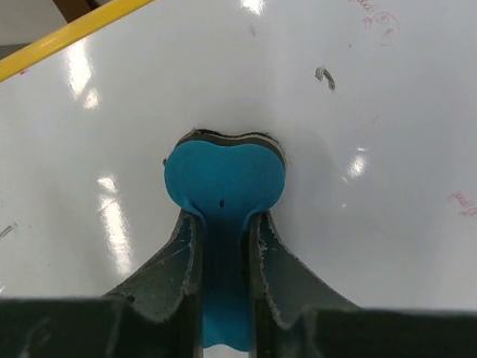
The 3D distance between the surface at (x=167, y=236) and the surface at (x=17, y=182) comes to 0.054 metres.
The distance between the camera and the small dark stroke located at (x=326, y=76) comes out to 0.149 metres.
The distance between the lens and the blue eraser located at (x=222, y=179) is 0.126 metres.
